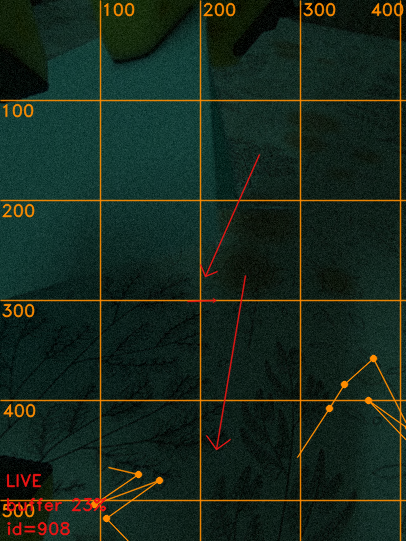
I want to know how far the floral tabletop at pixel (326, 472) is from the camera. Approx. 13.2 cm.
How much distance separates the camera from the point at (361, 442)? Approx. 14.1 cm.
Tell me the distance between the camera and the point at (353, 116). Approx. 36.2 cm.
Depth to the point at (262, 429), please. Approx. 14.0 cm.
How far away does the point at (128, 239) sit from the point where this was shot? Approx. 10.6 cm.
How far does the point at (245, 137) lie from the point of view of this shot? Approx. 30.8 cm.
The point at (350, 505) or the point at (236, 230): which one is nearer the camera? The point at (350, 505).
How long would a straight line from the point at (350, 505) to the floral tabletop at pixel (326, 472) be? Approx. 1.0 cm.
